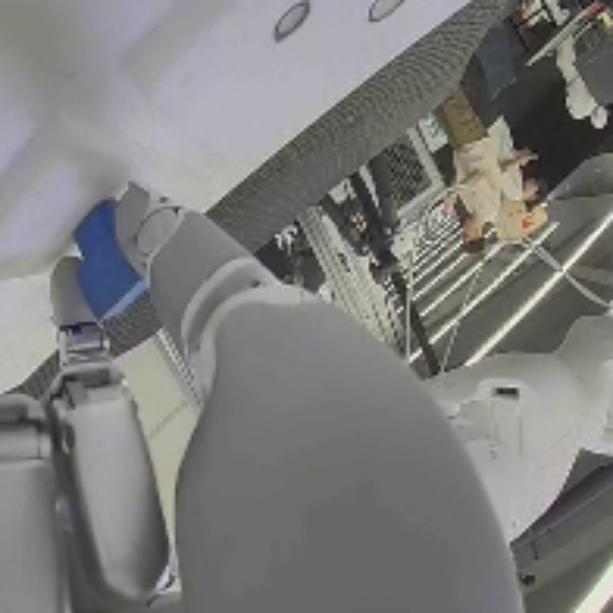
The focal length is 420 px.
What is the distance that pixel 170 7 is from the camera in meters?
0.08

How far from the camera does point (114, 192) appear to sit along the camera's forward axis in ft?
0.43

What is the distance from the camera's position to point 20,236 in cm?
10.8

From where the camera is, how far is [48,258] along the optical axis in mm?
137

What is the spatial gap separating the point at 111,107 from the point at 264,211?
31.6 centimetres

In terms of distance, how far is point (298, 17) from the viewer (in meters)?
0.11

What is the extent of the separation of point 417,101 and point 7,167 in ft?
1.51

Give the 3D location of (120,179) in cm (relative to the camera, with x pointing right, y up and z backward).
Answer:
(-6.0, 3.5, -12.8)

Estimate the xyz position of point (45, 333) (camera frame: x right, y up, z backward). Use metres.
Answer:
(-0.155, -0.011, -0.220)

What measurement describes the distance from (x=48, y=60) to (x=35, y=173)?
3.3 centimetres

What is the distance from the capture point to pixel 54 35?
0.06 metres

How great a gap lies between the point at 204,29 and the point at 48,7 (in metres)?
0.04

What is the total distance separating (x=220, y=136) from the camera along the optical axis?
0.15 m

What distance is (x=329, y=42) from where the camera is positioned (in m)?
0.14

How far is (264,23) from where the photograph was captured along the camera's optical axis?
0.10 m

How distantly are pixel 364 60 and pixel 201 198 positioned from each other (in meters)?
0.09

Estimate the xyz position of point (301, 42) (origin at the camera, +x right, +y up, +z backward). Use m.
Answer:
(0.001, 0.068, -0.129)
